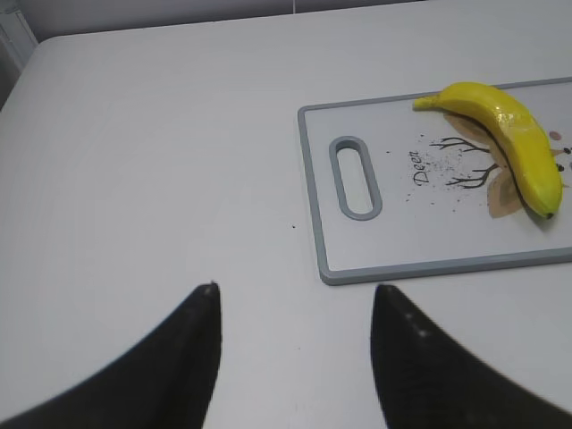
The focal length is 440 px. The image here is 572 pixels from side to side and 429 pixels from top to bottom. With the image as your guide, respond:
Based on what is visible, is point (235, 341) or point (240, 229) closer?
point (235, 341)

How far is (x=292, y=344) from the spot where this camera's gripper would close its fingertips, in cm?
23.4

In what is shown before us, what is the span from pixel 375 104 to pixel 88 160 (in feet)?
1.07

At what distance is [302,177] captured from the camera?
447 millimetres

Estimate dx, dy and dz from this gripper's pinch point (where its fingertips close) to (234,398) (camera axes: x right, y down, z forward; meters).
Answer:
(-0.041, 0.110, 0.199)

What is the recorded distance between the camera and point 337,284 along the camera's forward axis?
0.37 metres

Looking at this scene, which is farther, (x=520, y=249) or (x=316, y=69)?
(x=316, y=69)

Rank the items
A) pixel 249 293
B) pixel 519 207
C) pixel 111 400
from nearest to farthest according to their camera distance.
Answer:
pixel 111 400 < pixel 249 293 < pixel 519 207

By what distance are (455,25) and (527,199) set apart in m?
0.32

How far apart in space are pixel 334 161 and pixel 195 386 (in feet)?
1.22

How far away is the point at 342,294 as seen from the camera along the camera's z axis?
364 mm

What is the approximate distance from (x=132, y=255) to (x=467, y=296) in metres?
0.29

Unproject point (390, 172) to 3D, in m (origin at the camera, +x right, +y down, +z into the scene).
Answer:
(0.101, -0.029, 0.436)

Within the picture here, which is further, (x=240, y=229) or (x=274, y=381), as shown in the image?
(x=240, y=229)

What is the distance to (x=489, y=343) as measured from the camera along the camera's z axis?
1.092ft

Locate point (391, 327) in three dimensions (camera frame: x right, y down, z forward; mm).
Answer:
(23, 28, 99)

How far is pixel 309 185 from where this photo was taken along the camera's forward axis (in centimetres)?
43.6

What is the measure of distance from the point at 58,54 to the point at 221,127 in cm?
29.9

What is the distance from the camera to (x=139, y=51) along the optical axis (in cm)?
61.5

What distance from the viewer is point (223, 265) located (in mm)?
388

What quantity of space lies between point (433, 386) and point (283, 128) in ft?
1.43

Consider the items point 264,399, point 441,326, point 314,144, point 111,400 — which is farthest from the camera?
point 314,144

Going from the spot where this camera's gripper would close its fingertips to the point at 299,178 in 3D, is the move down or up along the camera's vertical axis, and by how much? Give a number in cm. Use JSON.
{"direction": "up", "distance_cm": 5.6}

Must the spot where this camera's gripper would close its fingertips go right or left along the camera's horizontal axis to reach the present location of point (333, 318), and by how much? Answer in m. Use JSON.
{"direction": "right", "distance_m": 0.034}

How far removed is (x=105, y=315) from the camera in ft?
1.20

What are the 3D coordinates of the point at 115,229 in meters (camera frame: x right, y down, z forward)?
(-0.165, 0.027, 0.421)

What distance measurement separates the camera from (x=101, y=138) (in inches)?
19.90
